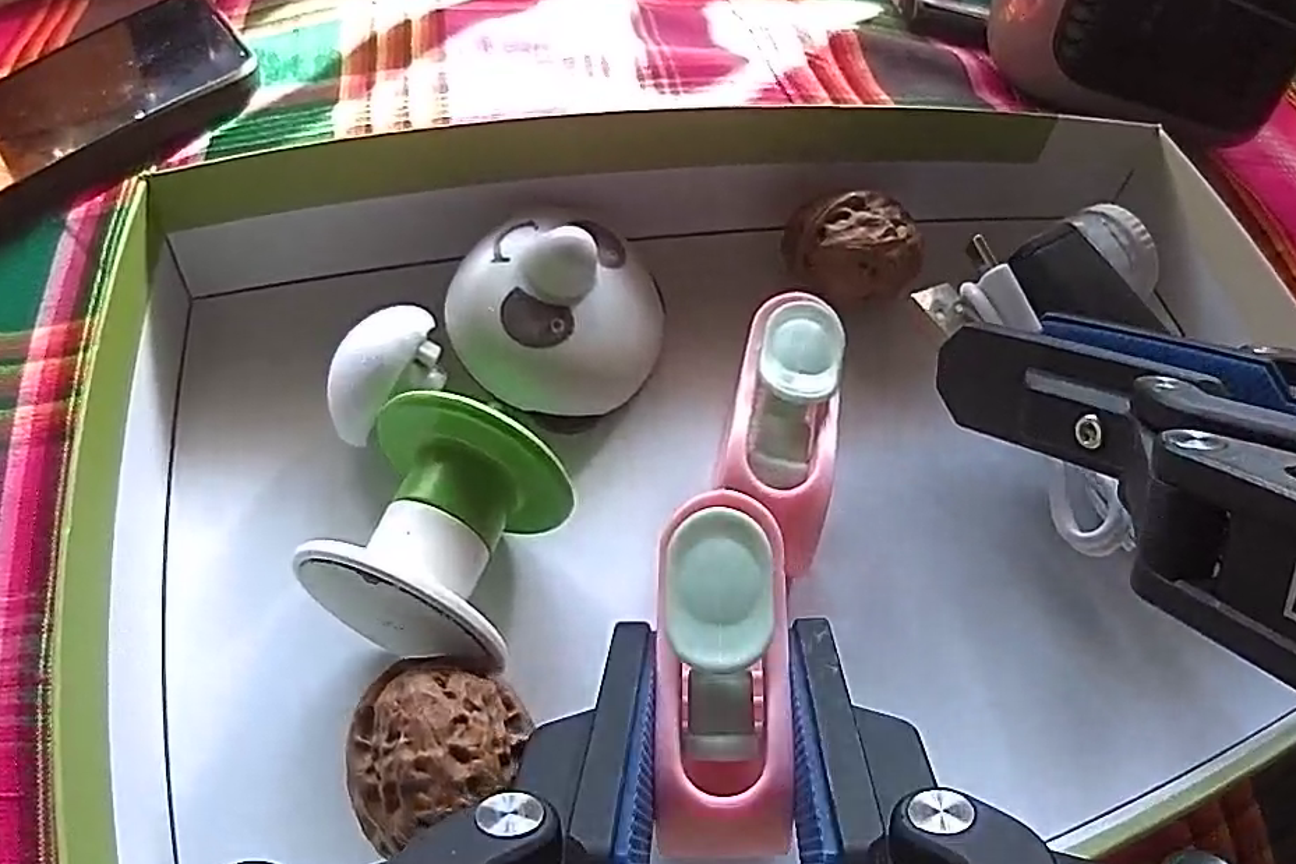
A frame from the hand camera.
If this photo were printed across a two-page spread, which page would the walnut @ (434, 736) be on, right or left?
left
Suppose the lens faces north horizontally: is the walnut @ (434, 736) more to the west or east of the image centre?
west
